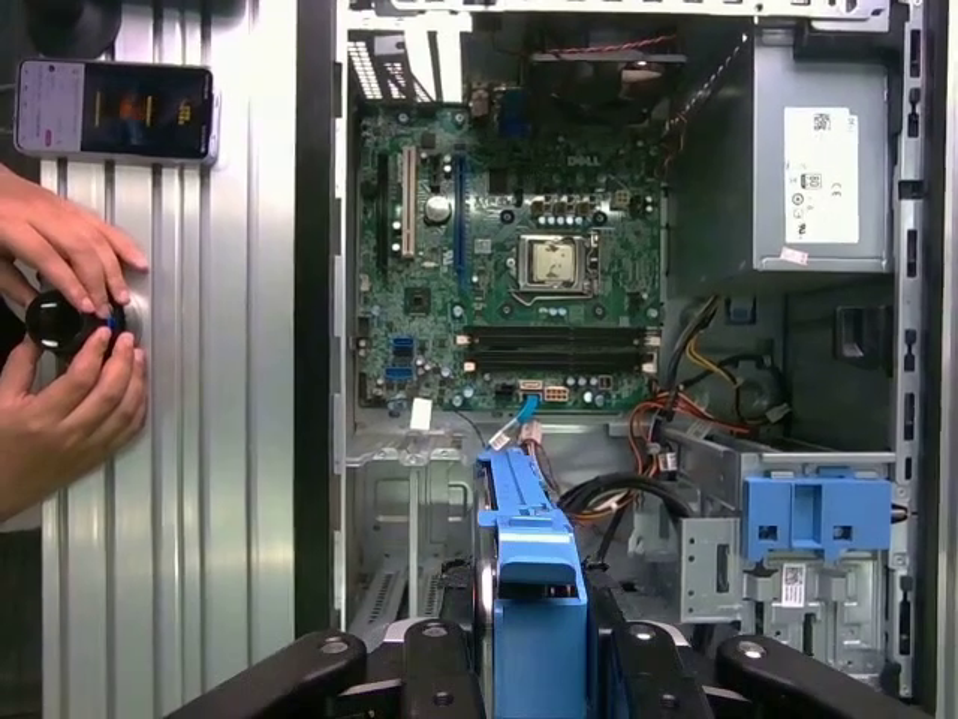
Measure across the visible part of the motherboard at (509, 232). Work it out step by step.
Physical size ≈ 23.2 cm
Edges: (509, 125), (509, 409)
Size in pixels = 409 - 125 = 284 px
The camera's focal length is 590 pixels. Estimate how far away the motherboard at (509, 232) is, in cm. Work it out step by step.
Depth = focal length · physical size / size in pixels = 590 · 23.2 / 284 = 48.2 cm
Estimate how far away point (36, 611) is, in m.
0.503
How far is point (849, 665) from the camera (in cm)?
34.4
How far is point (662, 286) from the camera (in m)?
0.496
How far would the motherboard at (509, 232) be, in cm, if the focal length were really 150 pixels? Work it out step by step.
Depth = focal length · physical size / size in pixels = 150 · 23.2 / 284 = 12.3 cm
